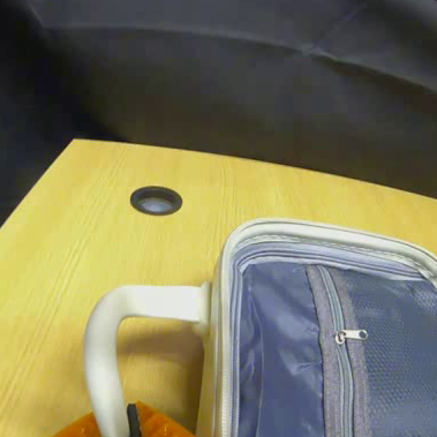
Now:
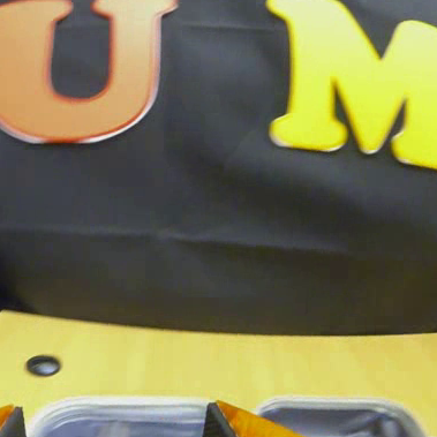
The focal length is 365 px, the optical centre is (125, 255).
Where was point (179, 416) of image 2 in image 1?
[388, 268]
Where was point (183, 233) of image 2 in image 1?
[330, 52]
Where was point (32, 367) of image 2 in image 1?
[138, 204]
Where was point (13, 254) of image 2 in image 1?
[100, 63]
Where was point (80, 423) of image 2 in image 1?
[272, 266]
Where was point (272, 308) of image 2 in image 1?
[410, 162]
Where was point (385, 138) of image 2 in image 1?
out of view
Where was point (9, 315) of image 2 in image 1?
[87, 143]
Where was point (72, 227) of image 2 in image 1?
[187, 29]
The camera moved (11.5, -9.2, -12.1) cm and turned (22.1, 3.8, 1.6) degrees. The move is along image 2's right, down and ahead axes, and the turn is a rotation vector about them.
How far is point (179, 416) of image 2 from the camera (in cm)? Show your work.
In image 1: (388, 268)
Lens distortion: too large to triangulate
Estimated depth: about 30.9 cm
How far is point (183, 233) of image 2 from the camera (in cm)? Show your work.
In image 1: (330, 52)
Lens distortion: too large to triangulate
Estimated depth: about 51.0 cm
